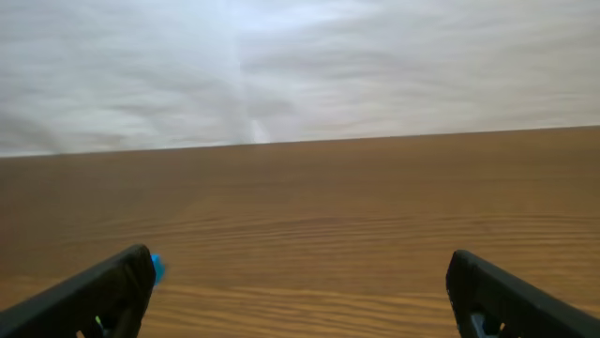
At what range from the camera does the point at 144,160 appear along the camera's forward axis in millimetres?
688

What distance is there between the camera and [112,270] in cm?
8.1

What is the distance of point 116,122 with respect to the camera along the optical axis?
28.31 inches

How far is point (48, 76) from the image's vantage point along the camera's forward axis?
683mm

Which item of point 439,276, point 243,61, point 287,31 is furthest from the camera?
point 243,61

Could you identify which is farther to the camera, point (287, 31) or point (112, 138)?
point (112, 138)

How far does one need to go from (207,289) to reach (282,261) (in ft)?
0.294

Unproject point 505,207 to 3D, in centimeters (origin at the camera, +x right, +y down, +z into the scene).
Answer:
(27.1, 4.5, 39.9)

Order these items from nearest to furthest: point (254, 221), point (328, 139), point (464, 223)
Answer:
point (464, 223) → point (254, 221) → point (328, 139)

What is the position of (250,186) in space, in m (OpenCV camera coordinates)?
(-0.082, 0.024, 0.529)

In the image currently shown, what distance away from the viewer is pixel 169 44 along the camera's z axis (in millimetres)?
604

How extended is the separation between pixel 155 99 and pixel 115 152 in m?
0.196

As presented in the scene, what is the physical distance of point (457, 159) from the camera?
520 millimetres

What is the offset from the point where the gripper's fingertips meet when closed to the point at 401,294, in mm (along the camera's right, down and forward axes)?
(103, 91, 206)

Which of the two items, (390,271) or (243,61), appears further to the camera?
(243,61)

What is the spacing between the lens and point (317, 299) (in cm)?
31.4

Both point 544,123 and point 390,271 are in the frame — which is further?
point 544,123

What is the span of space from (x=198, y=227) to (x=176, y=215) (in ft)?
0.196

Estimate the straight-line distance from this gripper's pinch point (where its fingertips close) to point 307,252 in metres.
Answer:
0.283

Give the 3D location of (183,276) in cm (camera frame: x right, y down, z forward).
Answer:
(-13.8, 12.4, 36.5)

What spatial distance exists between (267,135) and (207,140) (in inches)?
5.70

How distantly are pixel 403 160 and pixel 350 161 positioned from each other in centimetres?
9.3

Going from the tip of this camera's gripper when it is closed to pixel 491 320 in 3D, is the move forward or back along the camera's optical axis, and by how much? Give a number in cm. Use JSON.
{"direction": "back", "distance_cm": 2.1}

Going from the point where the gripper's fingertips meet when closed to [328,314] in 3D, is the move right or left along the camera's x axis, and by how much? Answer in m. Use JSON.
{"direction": "right", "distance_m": 0.029}

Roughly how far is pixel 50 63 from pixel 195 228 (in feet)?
1.814

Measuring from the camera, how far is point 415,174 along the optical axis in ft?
1.625

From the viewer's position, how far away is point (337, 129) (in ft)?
2.091
